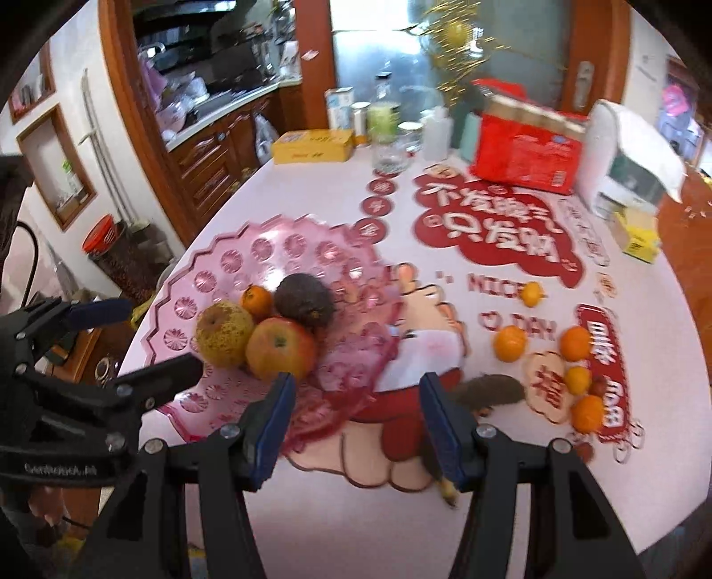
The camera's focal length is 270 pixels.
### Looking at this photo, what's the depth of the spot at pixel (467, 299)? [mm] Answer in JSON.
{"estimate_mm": 324}

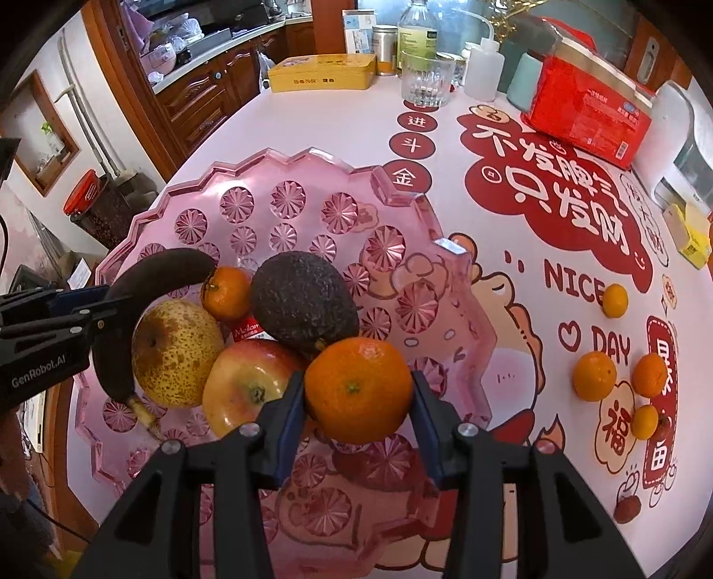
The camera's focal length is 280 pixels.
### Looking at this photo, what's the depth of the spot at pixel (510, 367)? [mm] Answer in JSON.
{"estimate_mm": 177}

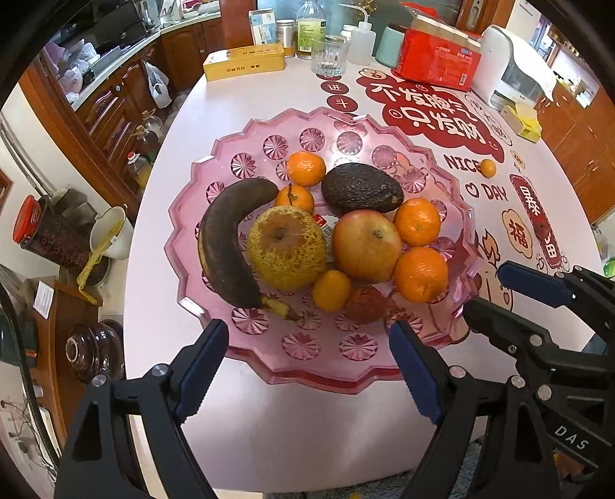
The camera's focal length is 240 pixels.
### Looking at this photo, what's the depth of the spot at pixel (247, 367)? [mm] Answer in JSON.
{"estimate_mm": 197}

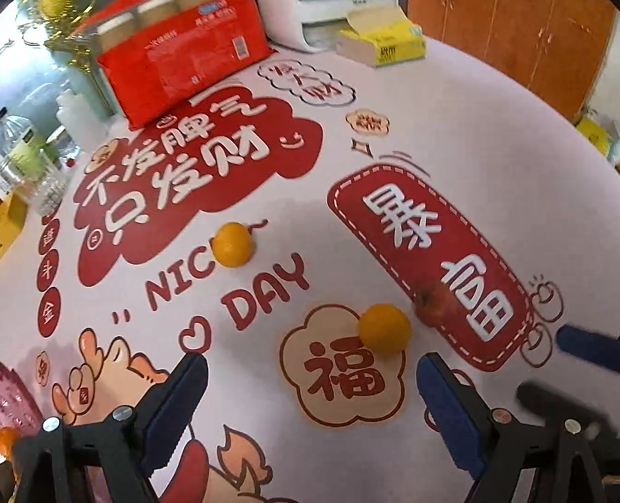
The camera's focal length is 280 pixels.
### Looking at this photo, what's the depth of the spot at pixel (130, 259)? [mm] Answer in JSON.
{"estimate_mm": 239}

